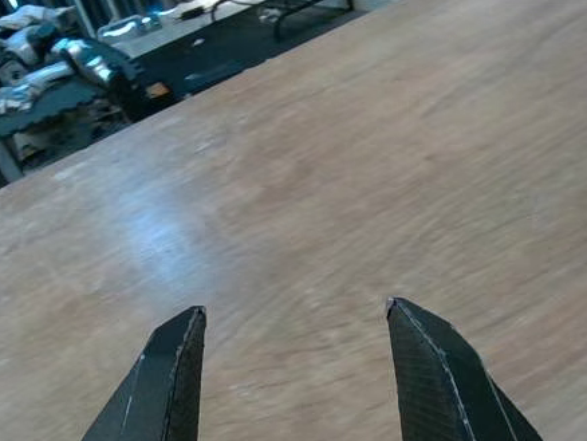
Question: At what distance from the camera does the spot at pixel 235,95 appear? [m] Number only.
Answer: 0.492

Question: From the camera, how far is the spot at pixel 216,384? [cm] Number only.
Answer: 22.0

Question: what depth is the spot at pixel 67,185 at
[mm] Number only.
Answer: 430

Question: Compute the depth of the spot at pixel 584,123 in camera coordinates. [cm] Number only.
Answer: 30.4

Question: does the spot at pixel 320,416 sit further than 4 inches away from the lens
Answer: Yep

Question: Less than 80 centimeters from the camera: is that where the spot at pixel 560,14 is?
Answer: Yep

